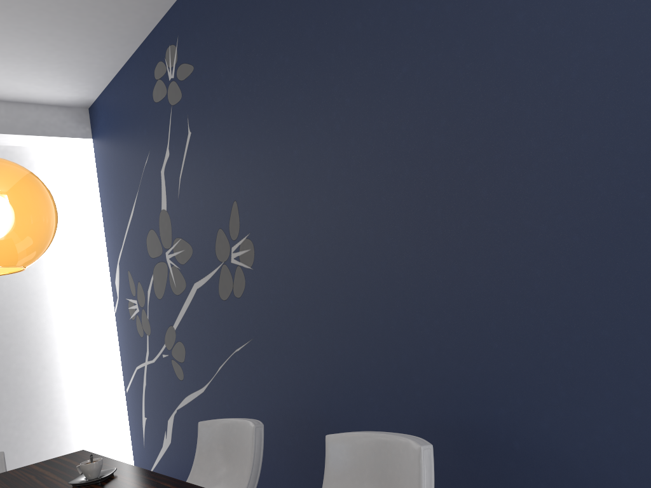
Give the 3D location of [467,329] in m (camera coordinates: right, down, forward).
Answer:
(0.55, 0.33, 2.16)

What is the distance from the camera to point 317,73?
9.03 feet

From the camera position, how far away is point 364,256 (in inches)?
102

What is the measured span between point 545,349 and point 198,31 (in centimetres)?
290

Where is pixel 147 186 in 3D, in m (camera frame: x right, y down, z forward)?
(-1.40, -0.45, 4.42)

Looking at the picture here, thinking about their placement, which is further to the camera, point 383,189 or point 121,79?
point 121,79

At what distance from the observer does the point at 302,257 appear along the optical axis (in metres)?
2.93

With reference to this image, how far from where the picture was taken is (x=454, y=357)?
2221 millimetres

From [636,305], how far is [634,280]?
0.08 meters

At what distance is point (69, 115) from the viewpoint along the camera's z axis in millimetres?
5242

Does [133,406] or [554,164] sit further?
[133,406]

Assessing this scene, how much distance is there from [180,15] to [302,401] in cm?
266

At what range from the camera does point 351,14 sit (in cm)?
255

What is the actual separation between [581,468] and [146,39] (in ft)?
13.0

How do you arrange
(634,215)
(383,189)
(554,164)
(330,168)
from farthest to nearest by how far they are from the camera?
(330,168)
(383,189)
(554,164)
(634,215)

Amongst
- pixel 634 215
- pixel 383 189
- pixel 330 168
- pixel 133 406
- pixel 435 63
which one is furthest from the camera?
pixel 133 406

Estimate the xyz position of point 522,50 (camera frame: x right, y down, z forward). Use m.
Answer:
(0.67, -0.66, 1.92)

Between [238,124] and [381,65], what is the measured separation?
1184 mm

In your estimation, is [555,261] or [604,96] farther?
[555,261]

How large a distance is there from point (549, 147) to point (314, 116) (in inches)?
49.6

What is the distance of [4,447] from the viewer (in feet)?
15.4

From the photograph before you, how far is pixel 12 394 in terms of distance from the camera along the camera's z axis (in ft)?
15.7

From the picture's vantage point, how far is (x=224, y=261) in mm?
3566
